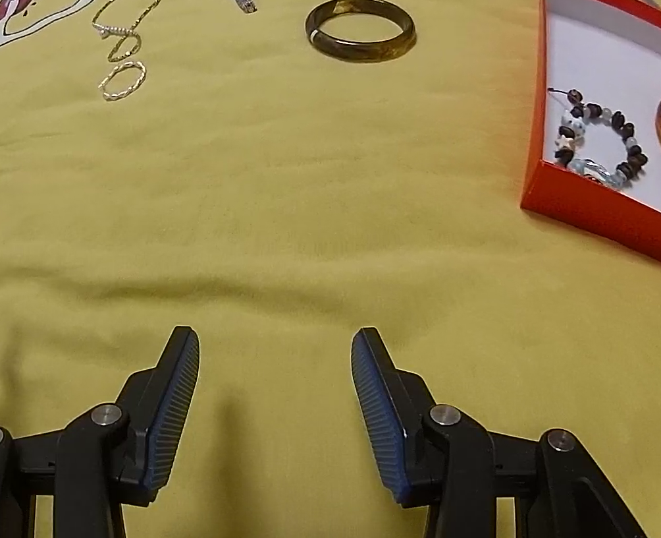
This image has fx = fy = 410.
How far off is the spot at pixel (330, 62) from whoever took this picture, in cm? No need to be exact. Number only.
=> 24
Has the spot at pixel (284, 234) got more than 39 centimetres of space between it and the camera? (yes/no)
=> no
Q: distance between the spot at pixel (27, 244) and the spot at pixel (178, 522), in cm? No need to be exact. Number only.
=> 19
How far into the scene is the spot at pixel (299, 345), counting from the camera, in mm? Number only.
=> 162
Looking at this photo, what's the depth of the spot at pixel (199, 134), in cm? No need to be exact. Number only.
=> 22
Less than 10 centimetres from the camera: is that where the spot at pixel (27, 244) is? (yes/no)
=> no
